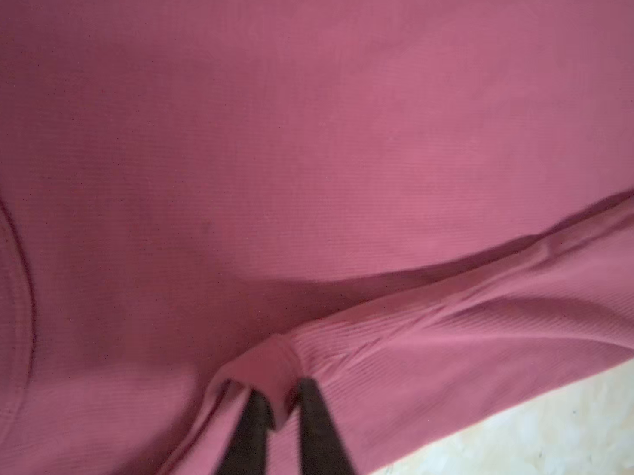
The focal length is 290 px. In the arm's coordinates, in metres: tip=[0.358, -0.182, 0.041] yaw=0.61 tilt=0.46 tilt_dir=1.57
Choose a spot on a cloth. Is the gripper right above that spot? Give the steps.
Cloth: pixel (232, 183)
Going straight down, the gripper lands at: (280, 398)
Gap right in the picture ≈ -0.012 m
Gap up in the picture ≈ 0.065 m
Picture right, in the arm's axes = (cos(yaw), sin(yaw)) = (cos(0.61), sin(0.61)) = (0.820, 0.573)
Picture up, in the arm's axes = (-sin(yaw), cos(yaw)) = (-0.573, 0.820)
Move = gap right × picture right + gap up × picture up = -0.012 × (0.820, 0.573) + 0.065 × (-0.573, 0.820) = (-0.047, 0.046) m
Target = tip + move = (0.358, -0.182) + (-0.047, 0.046) = (0.311, -0.136) m
Length of the move = √((-0.047)² + 0.046²) = 0.066 m
Lined up (within 0.02 m)? 0.066 ≥ 0.02, so no
